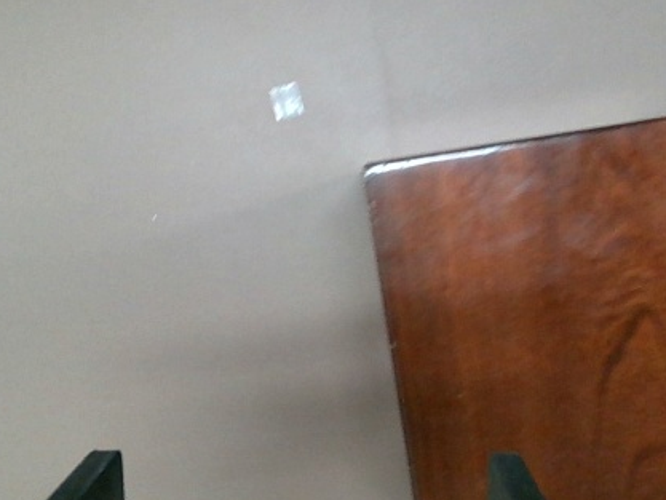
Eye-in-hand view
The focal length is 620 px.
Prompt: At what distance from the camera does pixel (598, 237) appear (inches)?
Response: around 14.7 inches

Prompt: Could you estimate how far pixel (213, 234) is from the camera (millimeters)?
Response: around 588 millimeters

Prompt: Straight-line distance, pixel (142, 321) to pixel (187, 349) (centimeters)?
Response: around 5.0 centimeters

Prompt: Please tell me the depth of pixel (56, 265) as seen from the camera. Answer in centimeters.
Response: around 59.7 centimeters

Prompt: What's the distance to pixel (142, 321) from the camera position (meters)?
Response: around 0.599 meters

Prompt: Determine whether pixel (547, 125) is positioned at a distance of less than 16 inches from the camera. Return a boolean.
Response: false

